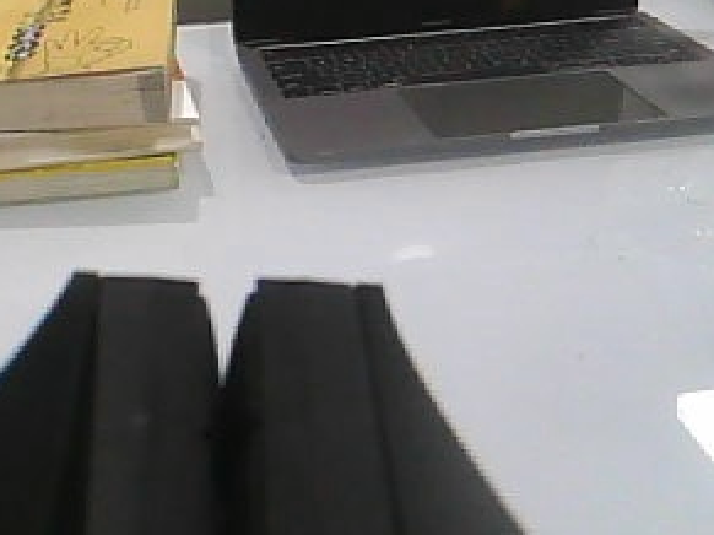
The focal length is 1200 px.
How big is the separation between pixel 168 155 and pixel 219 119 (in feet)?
0.317

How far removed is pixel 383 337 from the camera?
0.107 m

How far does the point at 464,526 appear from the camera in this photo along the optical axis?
8.5 centimetres

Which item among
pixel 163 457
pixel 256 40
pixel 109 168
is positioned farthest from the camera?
pixel 256 40

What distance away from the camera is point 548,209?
0.616 metres

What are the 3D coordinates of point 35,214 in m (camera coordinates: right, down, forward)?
(-0.165, -0.026, 0.611)

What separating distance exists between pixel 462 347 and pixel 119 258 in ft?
0.565

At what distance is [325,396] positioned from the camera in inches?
3.80

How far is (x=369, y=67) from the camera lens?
0.781m

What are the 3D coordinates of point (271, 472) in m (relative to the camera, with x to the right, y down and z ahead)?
(-0.006, 0.014, 0.086)

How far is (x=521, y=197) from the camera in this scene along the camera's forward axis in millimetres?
628

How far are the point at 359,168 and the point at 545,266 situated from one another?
13.8cm

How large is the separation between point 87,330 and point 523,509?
13.04 inches

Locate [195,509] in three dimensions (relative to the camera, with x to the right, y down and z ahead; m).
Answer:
(-0.011, 0.017, 0.086)

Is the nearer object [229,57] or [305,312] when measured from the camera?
[305,312]

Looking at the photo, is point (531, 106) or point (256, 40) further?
point (256, 40)

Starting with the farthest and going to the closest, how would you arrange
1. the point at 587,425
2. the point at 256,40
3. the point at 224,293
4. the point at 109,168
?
the point at 256,40
the point at 109,168
the point at 224,293
the point at 587,425

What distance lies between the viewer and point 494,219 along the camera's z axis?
60.5 centimetres

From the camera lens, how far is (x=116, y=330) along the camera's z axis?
106 millimetres

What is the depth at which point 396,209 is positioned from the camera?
2.023 feet

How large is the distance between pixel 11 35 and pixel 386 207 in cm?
24.4

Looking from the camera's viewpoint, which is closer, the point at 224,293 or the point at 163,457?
the point at 163,457

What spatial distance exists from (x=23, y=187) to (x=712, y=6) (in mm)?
568
